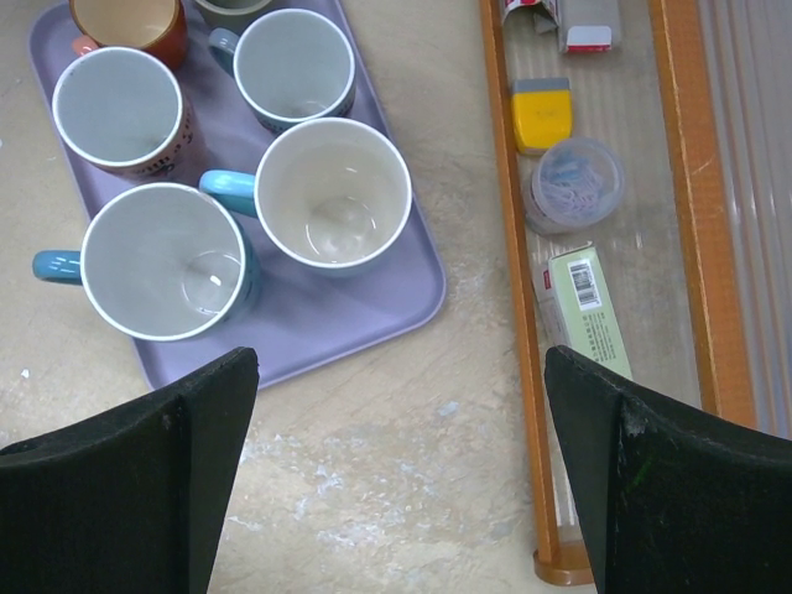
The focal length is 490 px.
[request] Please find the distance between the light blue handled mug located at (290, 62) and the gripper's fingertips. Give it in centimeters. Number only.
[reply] 24
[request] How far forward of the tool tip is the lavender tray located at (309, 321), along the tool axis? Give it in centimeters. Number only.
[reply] 13
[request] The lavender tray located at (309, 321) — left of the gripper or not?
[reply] yes
